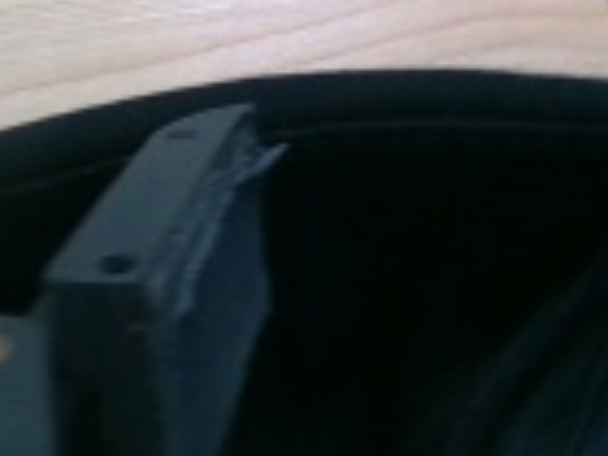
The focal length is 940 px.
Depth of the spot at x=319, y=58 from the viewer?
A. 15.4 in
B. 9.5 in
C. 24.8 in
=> B
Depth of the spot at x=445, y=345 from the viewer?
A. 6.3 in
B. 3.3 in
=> A
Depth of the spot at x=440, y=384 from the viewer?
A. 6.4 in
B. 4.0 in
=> A
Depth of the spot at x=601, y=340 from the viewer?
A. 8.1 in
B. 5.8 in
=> B
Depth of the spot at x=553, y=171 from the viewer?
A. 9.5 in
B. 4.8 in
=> B
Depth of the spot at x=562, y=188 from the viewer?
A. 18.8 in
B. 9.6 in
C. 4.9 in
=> C
